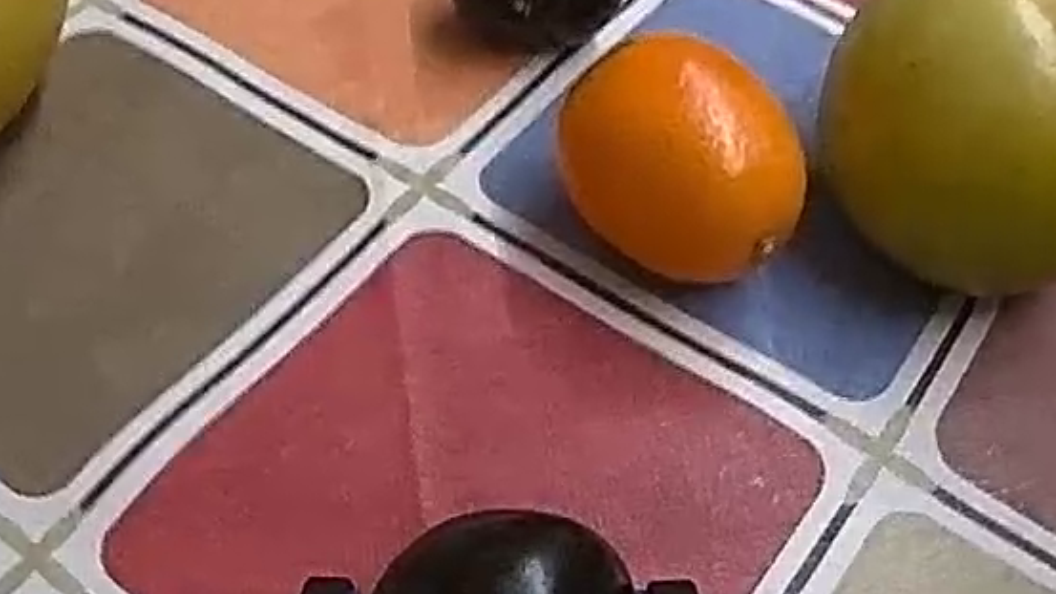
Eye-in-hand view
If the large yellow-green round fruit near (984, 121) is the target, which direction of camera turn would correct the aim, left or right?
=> Right.
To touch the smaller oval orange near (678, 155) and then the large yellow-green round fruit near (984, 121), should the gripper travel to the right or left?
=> Right.
